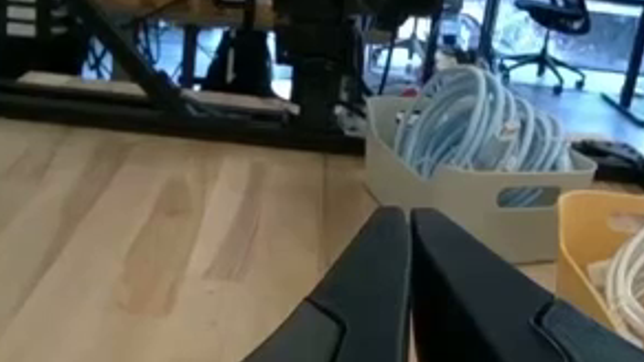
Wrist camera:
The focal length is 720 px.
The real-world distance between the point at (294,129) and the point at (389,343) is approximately 69.3cm.
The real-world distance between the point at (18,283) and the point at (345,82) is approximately 39.5cm.
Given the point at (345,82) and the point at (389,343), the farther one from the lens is the point at (345,82).
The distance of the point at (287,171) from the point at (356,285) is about 62.0cm.
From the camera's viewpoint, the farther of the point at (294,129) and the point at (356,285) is the point at (294,129).
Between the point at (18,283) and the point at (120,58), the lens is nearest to the point at (18,283).
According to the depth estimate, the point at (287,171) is 69.8cm from the camera.
